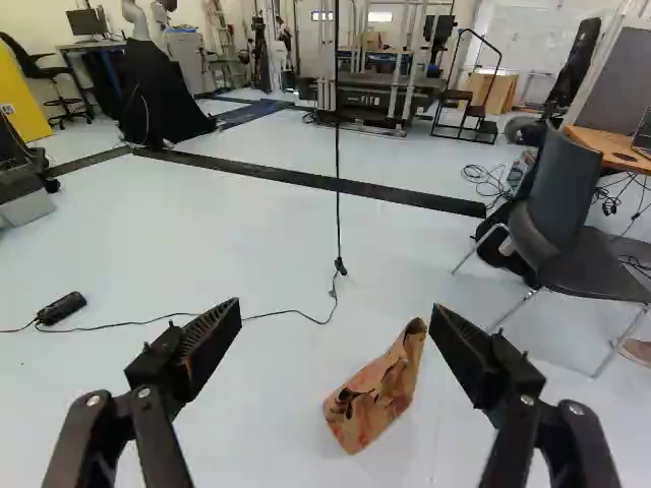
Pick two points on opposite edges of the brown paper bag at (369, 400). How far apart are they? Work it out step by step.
Real size ≈ 37.6 cm
Edges: (334, 433), (420, 355)
Size in pixels = sqrt((420 - 334)^2 + (433 - 355)^2) = 116 px
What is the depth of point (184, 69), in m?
4.303
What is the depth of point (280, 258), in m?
1.482
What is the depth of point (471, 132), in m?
3.757
